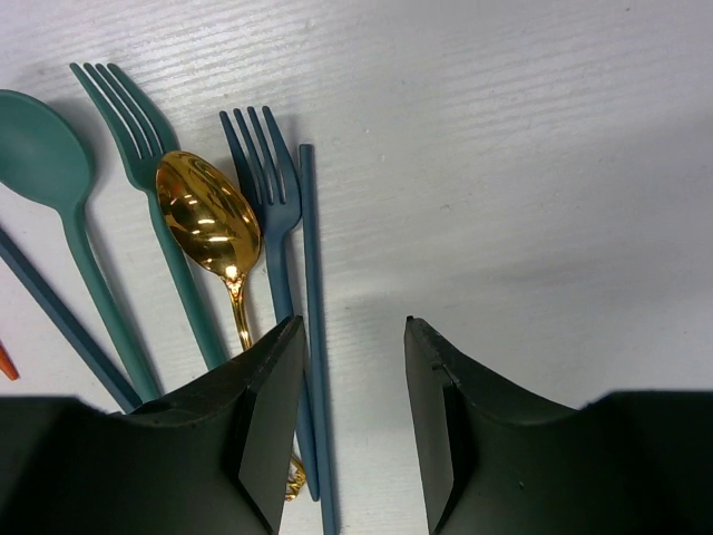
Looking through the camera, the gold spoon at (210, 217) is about 15 cm away.
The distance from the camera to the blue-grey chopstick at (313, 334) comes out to 18 cm.
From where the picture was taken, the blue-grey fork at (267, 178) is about 16 cm away.
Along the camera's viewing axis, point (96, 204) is 17 cm out.
